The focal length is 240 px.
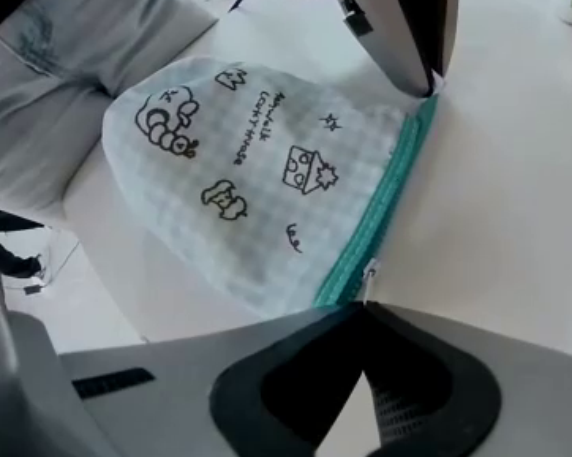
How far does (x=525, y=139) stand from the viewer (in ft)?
0.34

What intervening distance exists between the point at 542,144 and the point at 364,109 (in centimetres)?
14.1

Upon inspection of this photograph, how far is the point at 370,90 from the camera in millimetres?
156

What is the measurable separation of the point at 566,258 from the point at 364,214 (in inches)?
5.27

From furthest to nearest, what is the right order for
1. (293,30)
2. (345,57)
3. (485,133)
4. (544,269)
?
(293,30) > (345,57) > (485,133) > (544,269)

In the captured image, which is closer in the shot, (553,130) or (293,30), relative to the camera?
(553,130)

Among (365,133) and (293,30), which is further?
(293,30)

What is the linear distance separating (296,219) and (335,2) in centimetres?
29.0

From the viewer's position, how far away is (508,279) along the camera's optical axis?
9.4 centimetres

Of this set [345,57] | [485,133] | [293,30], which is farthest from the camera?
[293,30]

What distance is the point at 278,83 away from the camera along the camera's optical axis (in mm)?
135

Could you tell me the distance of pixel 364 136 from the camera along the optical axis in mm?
119

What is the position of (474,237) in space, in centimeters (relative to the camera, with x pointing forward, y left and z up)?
(10.6, -10.4, -0.9)

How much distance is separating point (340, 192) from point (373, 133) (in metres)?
0.04

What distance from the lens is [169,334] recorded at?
0.500ft

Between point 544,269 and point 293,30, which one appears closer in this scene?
point 544,269

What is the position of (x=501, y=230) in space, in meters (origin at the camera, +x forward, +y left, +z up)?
(0.101, -0.122, -0.006)

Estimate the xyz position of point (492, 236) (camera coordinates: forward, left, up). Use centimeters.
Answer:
(10.3, -11.5, -0.9)

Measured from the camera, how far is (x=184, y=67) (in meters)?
0.15

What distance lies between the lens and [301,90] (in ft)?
0.45

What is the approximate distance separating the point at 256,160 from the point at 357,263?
0.08 metres

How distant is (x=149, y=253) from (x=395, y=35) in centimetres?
21.6

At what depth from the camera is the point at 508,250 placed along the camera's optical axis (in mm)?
97
